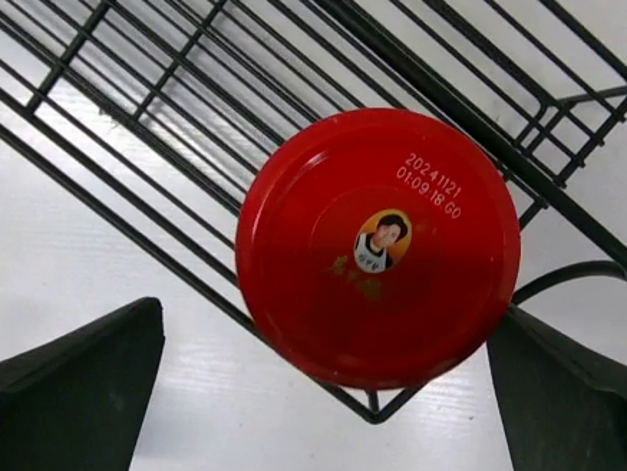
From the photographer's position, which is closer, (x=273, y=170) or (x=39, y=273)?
(x=273, y=170)

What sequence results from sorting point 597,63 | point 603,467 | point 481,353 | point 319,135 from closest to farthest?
point 603,467 → point 319,135 → point 597,63 → point 481,353

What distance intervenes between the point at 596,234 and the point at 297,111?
265mm

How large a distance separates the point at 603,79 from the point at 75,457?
1.295ft

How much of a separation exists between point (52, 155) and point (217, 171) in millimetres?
120

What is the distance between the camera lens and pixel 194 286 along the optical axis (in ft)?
0.802

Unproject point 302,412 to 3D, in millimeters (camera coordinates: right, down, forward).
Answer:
(-9, 136, 431)

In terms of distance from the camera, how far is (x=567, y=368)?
0.301 feet

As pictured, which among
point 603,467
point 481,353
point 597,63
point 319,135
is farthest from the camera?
point 481,353

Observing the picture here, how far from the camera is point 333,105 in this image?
39.1 centimetres

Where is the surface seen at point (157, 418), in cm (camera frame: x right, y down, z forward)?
(-12.0, 14.1, 43.9)

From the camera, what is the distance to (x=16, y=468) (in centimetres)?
8.8

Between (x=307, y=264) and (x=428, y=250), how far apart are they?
0.028 m

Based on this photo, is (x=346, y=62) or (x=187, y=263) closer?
(x=346, y=62)

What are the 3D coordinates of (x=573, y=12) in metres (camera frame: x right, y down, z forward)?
(0.176, -0.152, 0.372)

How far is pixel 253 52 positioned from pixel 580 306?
0.298 metres

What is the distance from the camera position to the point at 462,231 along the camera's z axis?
0.127 m

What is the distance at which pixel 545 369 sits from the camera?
10.1 cm

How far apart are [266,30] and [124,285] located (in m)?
0.209

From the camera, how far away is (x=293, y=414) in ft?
1.416

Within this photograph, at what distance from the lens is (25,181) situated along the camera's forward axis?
414mm

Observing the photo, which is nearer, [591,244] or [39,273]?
[591,244]

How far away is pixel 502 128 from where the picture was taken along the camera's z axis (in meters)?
0.387
